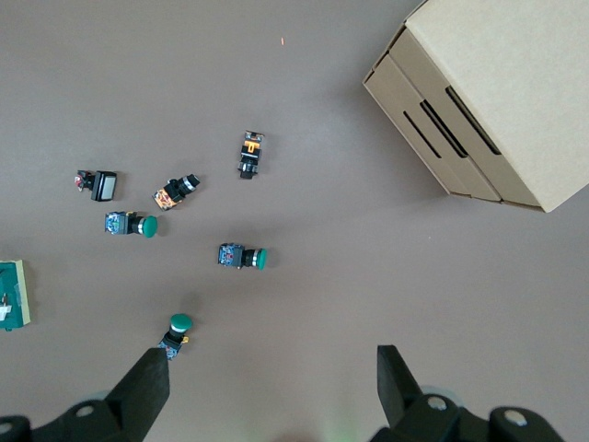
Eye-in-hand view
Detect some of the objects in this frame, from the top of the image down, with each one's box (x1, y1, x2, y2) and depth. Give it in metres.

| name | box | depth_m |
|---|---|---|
| small black device | [238, 131, 265, 180] | 0.572 |
| small black device | [75, 170, 117, 202] | 0.588 |
| small black device | [153, 174, 200, 211] | 0.591 |
| small black device | [105, 211, 157, 238] | 0.597 |
| teal box | [0, 261, 30, 332] | 0.625 |
| small black device | [157, 314, 192, 360] | 0.634 |

